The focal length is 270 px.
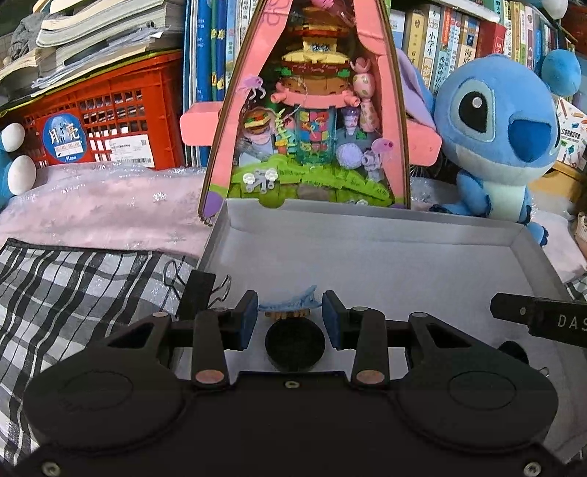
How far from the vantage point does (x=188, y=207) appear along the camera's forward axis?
0.238 m

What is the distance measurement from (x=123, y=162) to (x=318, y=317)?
0.287 m

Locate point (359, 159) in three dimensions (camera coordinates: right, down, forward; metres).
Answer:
(0.050, -0.053, 0.194)

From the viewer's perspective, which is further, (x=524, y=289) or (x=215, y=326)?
(x=524, y=289)

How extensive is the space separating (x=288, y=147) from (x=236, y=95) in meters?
0.060

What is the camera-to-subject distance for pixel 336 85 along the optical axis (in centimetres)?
16.8

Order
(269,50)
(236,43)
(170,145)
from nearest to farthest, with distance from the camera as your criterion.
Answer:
1. (269,50)
2. (236,43)
3. (170,145)

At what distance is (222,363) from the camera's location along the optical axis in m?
0.065

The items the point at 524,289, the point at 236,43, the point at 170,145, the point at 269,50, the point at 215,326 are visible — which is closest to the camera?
the point at 215,326

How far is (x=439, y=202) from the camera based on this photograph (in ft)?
0.871

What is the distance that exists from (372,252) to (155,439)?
0.626ft

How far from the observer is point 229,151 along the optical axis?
19.0 cm

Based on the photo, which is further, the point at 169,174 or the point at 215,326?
the point at 169,174

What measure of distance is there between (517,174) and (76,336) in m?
0.361

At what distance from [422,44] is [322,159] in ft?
0.683

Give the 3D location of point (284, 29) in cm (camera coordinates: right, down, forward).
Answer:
(-0.4, -12.0, 13.1)

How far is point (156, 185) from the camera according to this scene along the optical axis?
0.852 ft

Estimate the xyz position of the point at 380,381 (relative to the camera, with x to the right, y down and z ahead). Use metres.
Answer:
(0.021, 0.036, 0.057)

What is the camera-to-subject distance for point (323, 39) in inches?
5.83

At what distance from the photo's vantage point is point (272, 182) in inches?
8.22

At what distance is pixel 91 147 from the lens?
274 mm

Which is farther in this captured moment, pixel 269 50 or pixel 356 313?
pixel 269 50
